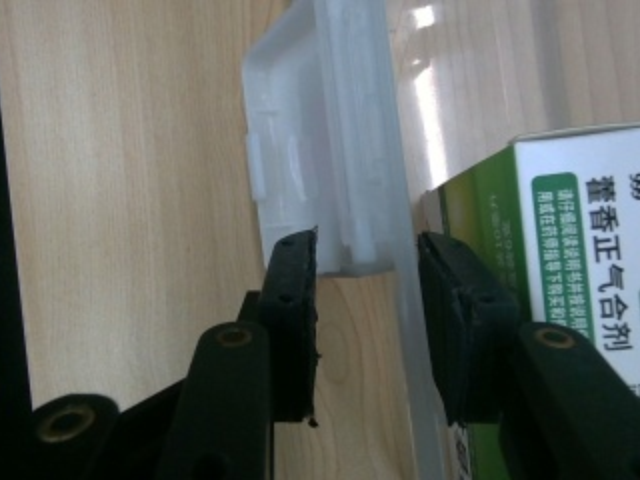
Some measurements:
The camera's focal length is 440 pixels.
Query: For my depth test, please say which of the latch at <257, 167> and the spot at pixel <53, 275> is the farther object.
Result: spot at pixel <53, 275>
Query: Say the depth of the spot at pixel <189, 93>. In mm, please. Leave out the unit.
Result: 183
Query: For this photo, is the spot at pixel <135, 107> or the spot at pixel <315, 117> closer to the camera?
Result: spot at pixel <315, 117>
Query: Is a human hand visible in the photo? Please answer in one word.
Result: No
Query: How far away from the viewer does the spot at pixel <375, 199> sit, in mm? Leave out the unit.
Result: 84
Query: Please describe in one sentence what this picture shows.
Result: A dark two-fingered gripper is positioned over the edge of a translucent plastic container on a light wood-grain surface, with a carton bearing Chinese text on the right.
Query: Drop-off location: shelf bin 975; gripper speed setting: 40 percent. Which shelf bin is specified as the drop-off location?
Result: The drop-off location is shelf bin 975.
